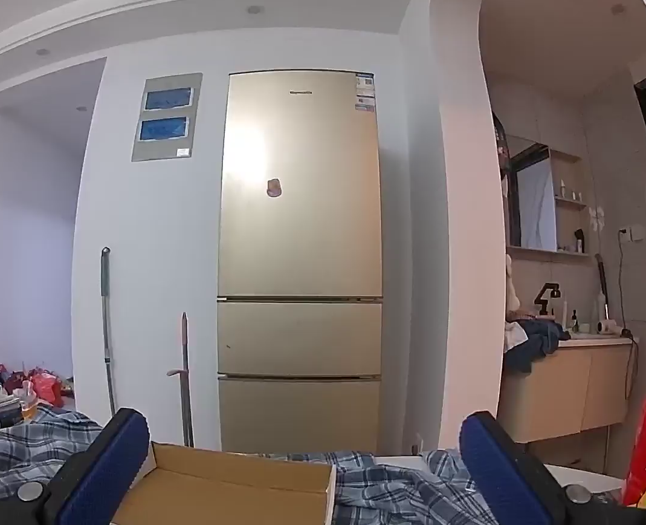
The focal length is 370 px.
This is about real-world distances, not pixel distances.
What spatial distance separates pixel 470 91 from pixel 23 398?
326.9 centimetres

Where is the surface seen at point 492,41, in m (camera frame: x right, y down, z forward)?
(0.921, -1.215, 1.600)

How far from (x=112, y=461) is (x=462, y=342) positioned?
4.337ft

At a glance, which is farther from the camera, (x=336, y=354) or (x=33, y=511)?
(x=336, y=354)

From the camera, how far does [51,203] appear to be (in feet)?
9.432

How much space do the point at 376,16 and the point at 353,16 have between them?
4.79 inches

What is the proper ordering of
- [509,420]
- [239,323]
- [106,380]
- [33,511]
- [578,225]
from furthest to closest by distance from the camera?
[578,225], [106,380], [509,420], [239,323], [33,511]

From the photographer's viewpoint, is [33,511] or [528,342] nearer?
[33,511]

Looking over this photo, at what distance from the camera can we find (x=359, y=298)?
1171 millimetres

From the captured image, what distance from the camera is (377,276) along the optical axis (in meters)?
1.181

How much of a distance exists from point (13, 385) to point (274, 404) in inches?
96.28

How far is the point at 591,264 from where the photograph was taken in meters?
1.747

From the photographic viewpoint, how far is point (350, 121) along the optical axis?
1.230 meters

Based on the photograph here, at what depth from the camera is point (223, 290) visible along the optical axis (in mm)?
1152

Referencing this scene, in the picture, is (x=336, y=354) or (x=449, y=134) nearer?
(x=336, y=354)

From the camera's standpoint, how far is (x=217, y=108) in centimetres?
175.1

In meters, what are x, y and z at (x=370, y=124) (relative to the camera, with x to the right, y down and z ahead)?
(0.167, -0.485, 1.234)

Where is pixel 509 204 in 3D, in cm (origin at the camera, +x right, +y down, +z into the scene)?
(101.3, -33.8, 183.6)

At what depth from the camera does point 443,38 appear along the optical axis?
135.9 centimetres

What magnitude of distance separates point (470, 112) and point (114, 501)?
1.579m

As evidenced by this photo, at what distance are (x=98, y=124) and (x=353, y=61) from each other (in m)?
1.443

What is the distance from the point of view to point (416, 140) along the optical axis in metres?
1.640

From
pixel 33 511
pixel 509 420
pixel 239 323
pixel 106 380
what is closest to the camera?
pixel 33 511
